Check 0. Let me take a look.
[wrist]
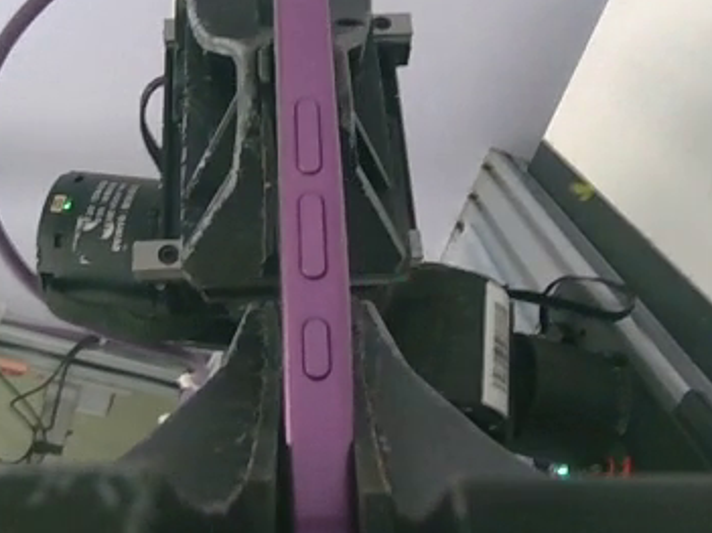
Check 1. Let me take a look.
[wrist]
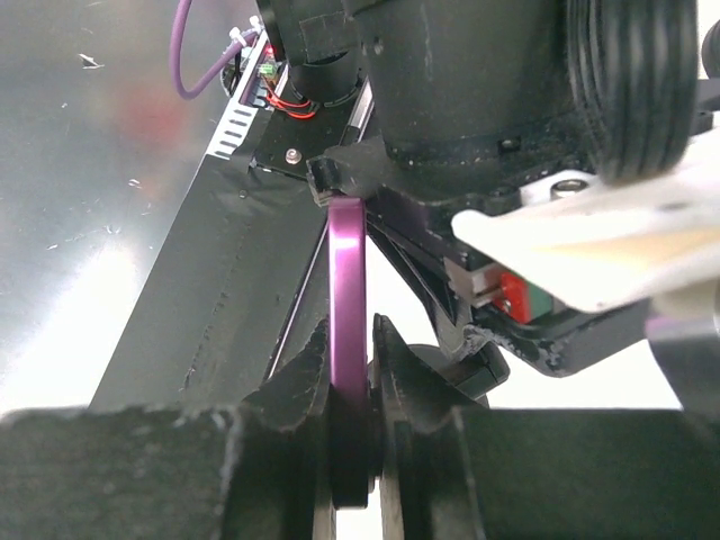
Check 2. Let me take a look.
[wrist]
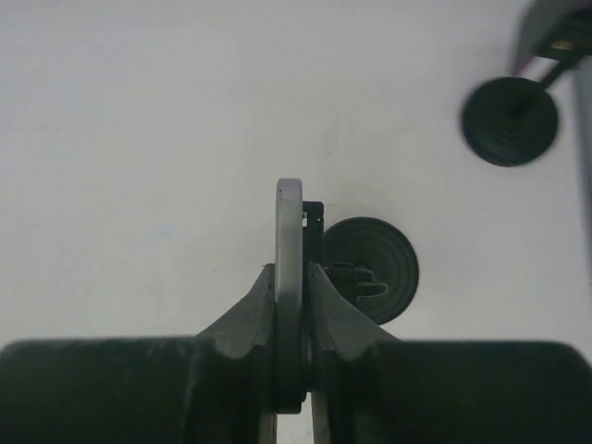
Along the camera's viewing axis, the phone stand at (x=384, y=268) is 373 millimetres out.
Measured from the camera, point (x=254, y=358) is 63 millimetres away.
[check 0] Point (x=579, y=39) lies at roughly 648 millimetres from the camera.
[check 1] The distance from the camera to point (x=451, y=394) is 84 millimetres.
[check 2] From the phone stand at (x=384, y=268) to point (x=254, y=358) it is 325 millimetres.
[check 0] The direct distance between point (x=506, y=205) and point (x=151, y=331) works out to 401 millimetres.
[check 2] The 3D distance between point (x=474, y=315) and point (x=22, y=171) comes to 600 millimetres.
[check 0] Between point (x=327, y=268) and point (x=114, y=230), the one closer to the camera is point (x=327, y=268).
